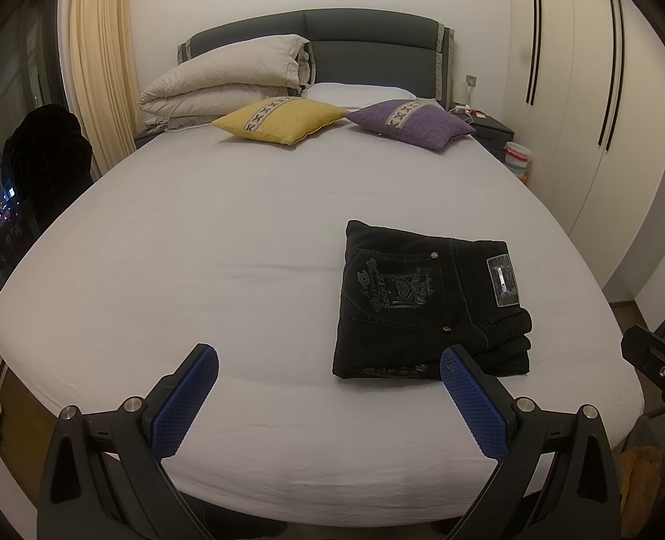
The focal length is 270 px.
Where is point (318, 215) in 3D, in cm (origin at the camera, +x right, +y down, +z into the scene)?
(-2.8, -11.4, 55.5)

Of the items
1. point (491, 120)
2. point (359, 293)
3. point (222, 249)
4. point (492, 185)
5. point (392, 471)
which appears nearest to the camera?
point (392, 471)

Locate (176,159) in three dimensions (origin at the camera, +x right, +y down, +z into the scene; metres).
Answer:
(-0.627, -0.447, 0.896)

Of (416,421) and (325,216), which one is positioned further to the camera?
(325,216)

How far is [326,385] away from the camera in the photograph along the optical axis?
0.299 meters

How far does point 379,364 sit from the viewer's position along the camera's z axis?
0.941 feet

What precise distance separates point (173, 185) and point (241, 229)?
41.1cm

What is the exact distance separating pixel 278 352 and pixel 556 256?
62.3 centimetres

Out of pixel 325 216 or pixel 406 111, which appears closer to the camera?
pixel 325 216

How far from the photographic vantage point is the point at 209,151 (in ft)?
3.008

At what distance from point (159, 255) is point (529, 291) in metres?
0.721

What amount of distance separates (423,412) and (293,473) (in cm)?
16.0

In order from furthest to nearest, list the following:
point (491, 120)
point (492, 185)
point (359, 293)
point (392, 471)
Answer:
point (491, 120), point (492, 185), point (359, 293), point (392, 471)

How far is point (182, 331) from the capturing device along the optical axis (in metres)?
0.349

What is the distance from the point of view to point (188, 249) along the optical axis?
484 mm

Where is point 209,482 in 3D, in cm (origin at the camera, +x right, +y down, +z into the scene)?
(-13.2, 22.8, 20.3)

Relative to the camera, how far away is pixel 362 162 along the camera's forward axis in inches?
30.26

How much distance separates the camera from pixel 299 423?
0.264 meters

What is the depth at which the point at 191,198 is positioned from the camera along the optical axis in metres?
0.638

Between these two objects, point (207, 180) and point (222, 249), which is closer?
point (222, 249)

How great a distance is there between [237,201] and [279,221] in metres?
0.154

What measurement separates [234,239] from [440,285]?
14.89 inches

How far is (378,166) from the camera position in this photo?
29.36 inches
